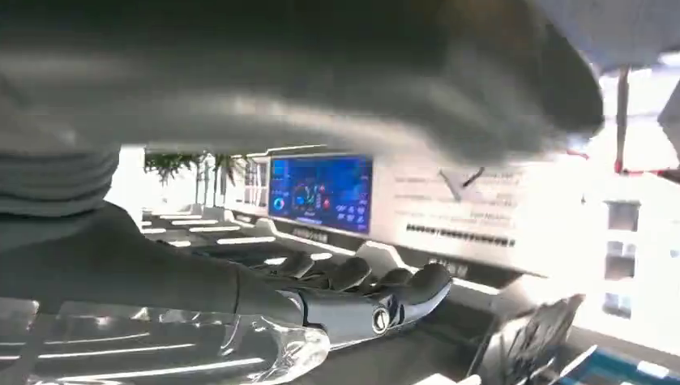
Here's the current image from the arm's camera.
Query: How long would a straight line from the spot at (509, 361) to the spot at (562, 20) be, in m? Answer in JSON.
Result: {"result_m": 2.17}
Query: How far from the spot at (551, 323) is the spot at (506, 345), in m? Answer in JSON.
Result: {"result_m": 0.64}
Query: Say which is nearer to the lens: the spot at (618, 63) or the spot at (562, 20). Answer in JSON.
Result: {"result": "spot at (562, 20)"}
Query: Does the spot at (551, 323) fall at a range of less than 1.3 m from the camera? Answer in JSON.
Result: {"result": false}
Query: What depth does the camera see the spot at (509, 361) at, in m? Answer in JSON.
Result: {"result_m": 2.30}
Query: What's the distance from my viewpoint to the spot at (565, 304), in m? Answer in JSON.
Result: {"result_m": 2.60}
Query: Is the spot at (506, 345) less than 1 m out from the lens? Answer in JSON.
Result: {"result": false}
